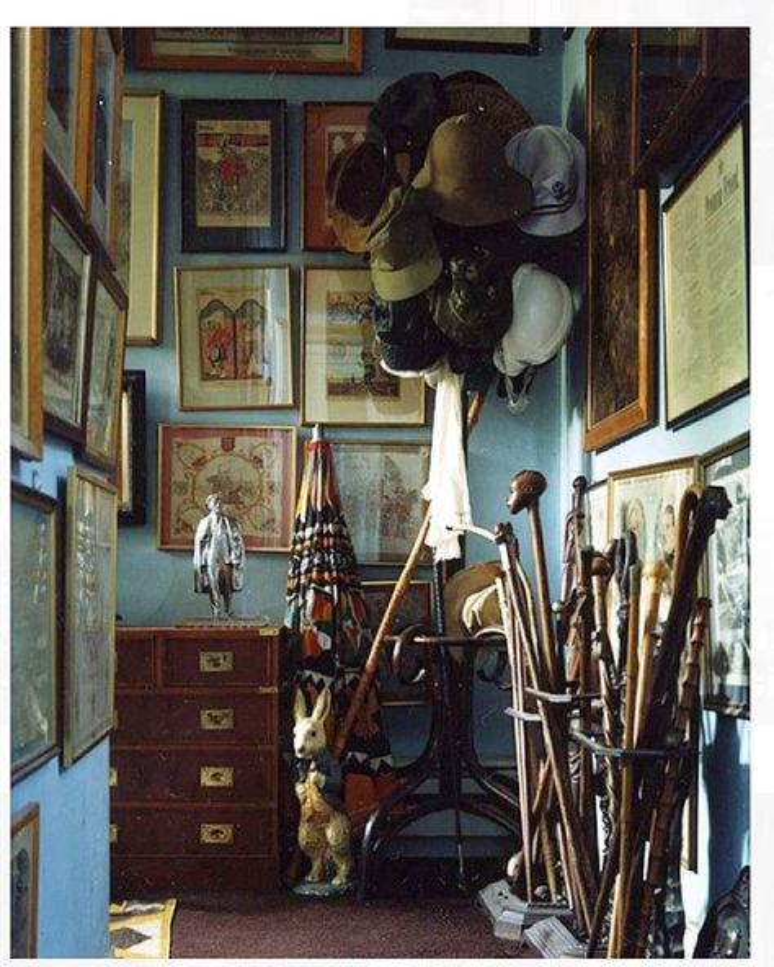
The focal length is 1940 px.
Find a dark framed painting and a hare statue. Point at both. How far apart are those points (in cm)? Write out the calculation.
Dark framed painting: pixel (618, 254), depth ≈ 470.7 cm
Hare statue: pixel (320, 796), depth ≈ 473.7 cm
Gap across the image ≈ 150.7 cm
Depth gap = 473.7 − 470.7 = 3.0 cm
Total distance = √(gap across the image² + depth gap²) = √(150.7² + 3.0²) = 150.7 cm
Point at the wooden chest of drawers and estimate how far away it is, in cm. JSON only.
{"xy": [196, 760], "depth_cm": 484.2}
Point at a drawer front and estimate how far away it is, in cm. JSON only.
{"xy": [193, 775], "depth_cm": 479.3}
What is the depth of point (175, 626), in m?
4.70
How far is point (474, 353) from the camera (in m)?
4.83
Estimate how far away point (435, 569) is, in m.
4.68
